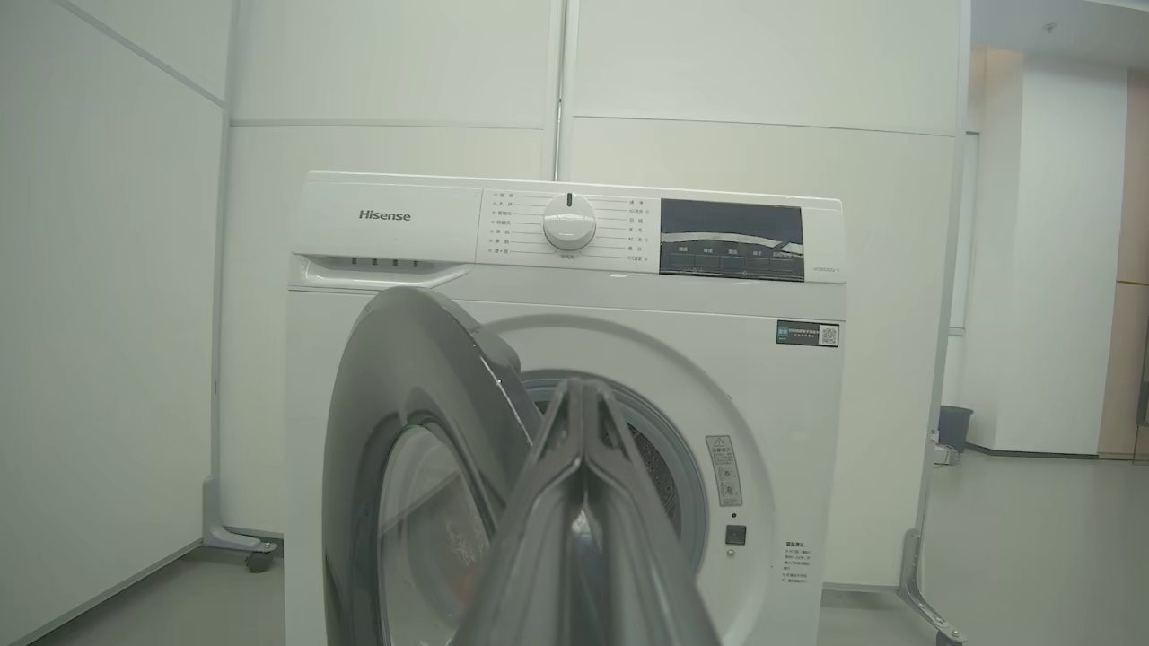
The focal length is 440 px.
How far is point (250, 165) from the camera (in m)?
1.069
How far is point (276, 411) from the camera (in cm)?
105.9
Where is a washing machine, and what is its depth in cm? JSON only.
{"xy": [660, 290], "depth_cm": 43.9}
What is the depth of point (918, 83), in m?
0.983
